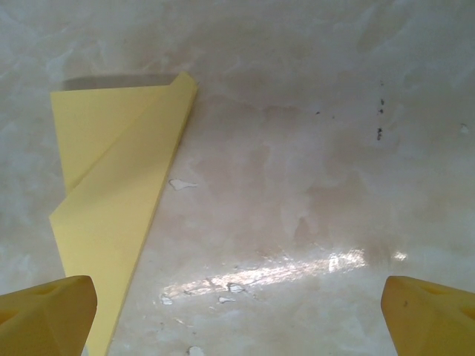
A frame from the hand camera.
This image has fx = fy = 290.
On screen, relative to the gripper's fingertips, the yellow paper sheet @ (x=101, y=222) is higher.
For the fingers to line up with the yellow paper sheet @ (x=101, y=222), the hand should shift 0.08 m left.
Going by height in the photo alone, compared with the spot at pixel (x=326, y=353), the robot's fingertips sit higher.
